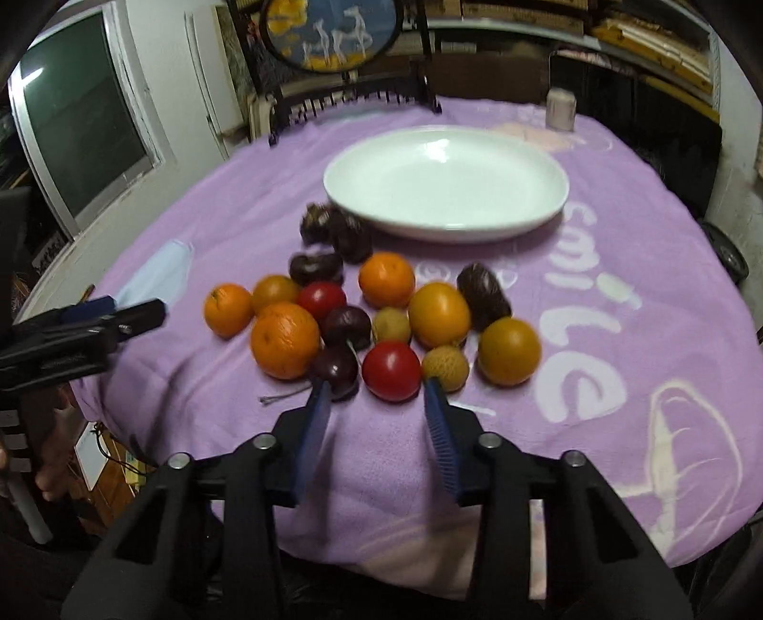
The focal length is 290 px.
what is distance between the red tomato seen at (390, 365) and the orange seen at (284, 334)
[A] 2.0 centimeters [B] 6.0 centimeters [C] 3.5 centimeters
B
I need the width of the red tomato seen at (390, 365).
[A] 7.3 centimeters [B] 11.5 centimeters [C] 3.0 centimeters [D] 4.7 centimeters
C
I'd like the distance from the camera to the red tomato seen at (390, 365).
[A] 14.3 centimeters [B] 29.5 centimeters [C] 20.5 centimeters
A
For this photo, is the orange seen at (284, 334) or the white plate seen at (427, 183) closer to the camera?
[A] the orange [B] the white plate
A
